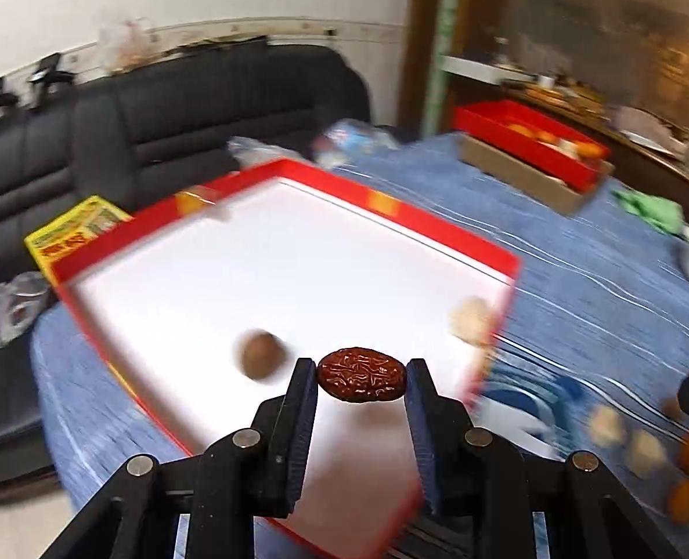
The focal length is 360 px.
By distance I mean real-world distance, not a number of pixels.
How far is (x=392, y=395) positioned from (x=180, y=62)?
1.200m

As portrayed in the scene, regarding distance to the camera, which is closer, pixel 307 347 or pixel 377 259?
pixel 307 347

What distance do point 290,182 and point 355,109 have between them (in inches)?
40.26

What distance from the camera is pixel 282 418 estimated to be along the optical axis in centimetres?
8.5

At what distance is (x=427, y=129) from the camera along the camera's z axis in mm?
1457

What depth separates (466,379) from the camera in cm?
20.5

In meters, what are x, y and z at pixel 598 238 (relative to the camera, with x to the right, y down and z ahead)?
(0.325, -0.053, 0.374)

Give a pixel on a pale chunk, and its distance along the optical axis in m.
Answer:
[471,320], 0.223 m

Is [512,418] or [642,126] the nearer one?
[512,418]

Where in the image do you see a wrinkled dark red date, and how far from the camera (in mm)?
(361, 373), 118 mm

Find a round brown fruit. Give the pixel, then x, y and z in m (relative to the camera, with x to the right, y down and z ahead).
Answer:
(262,355), at (-0.043, 0.039, 0.178)

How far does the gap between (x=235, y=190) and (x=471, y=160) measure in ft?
1.167

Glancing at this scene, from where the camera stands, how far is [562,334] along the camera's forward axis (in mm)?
246

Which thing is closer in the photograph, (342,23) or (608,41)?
(608,41)

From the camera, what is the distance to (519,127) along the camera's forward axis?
0.490m

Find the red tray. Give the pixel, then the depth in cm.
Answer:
(294, 267), 26.7 cm

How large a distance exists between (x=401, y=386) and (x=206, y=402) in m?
0.113

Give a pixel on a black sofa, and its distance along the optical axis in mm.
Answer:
[61,169], 736 mm

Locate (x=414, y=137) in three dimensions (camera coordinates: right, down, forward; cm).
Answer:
(29.9, -61.2, 143.1)

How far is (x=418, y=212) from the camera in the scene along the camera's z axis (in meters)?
0.313

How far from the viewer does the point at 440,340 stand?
228 millimetres

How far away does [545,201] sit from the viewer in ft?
1.401
